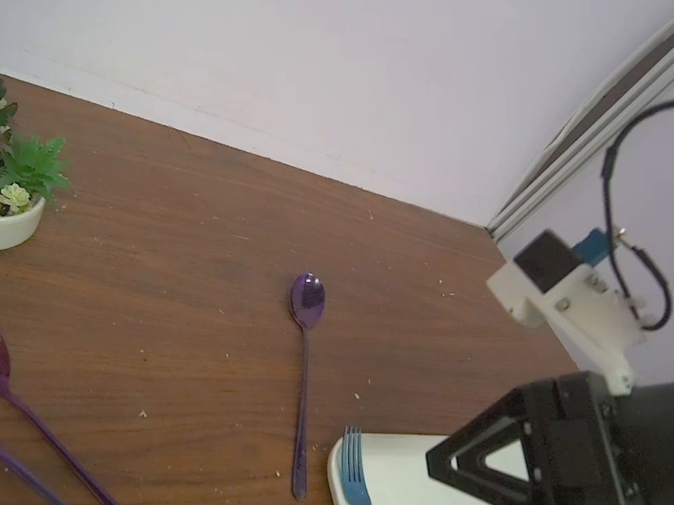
Question: 1000 mm: is pixel column 519, row 60 farther than that from the camera?
[A] No
[B] Yes
Answer: A

Question: From the camera, how far is pixel column 367, row 140?
[A] 696 mm
[B] 180 mm
[C] 443 mm
[D] 282 mm
Answer: A

Question: camera to pixel column 145, row 298 distance pls
[A] 1016 mm
[B] 615 mm
[C] 373 mm
[D] 1678 mm
Answer: C

Question: Would you say pixel column 35, row 226 sits under 700 mm away from the camera?
[A] Yes
[B] No
Answer: A

Question: I want to know how far pixel column 35, row 226 is from pixel column 367, row 140.
[A] 198 mm
[B] 308 mm
[C] 479 mm
Answer: C

Question: Looking at this photo, is pixel column 627, row 12 or pixel column 313, row 62 farther from where the picture was taken?
[A] pixel column 313, row 62
[B] pixel column 627, row 12
Answer: B

Question: What's the camera's distance to pixel column 620, row 111?
[A] 784 mm
[B] 476 mm
Answer: A

Question: how far is pixel column 627, row 12 from pixel column 620, row 111 in real life
[A] 34 mm
[B] 248 mm
[C] 66 mm
[D] 128 mm
Answer: D

